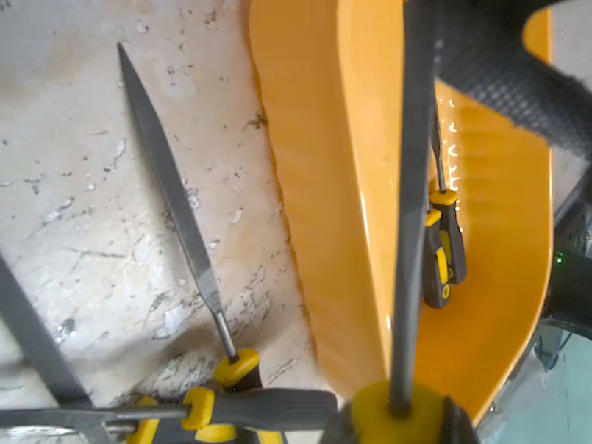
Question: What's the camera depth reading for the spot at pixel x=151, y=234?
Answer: About 0.196 m from the camera.

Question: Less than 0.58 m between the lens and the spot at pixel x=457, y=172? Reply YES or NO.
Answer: YES

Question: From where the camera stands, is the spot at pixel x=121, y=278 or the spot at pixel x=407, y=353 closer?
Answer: The spot at pixel x=407, y=353 is the nearer one.

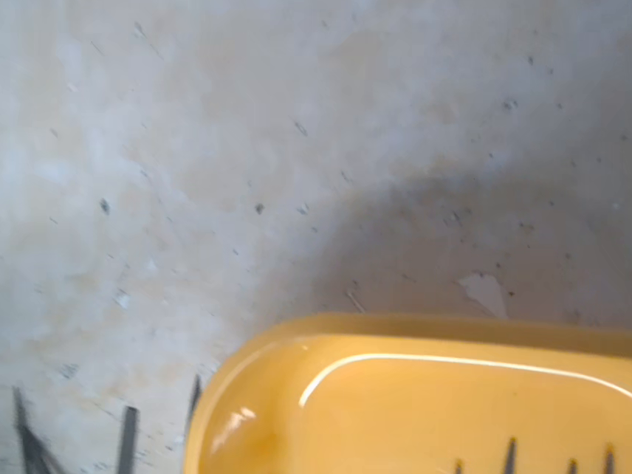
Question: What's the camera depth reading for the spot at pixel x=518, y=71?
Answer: About 0.200 m from the camera.

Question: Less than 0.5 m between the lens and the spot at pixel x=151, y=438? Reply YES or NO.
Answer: YES

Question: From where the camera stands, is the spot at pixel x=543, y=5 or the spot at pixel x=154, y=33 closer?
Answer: The spot at pixel x=543, y=5 is the nearer one.

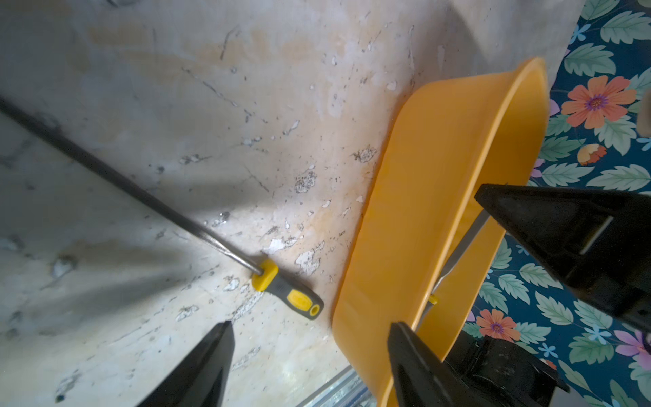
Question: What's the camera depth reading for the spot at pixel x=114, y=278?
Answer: About 0.090 m from the camera.

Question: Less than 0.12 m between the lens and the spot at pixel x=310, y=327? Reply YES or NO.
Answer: NO

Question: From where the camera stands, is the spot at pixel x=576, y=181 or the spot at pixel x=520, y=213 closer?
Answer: The spot at pixel x=520, y=213 is the nearer one.

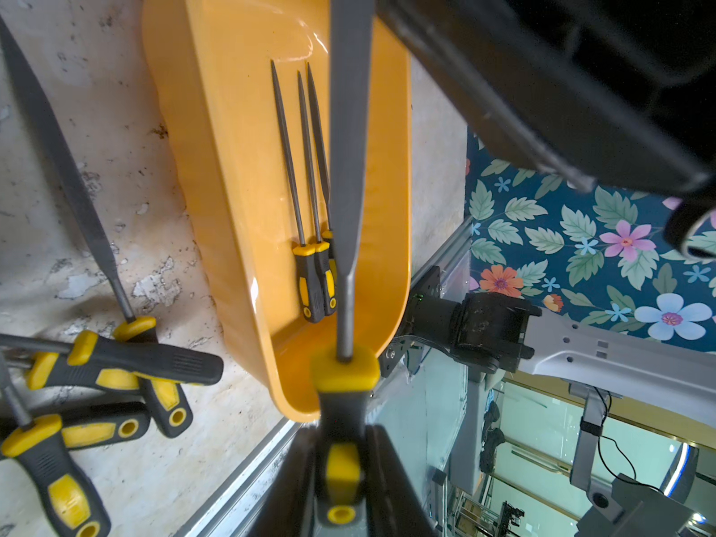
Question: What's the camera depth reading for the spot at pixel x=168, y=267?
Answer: About 0.163 m from the camera.

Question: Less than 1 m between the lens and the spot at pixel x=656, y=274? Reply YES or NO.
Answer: YES

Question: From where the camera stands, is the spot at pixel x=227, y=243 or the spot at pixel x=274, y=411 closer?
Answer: The spot at pixel x=227, y=243 is the nearer one.

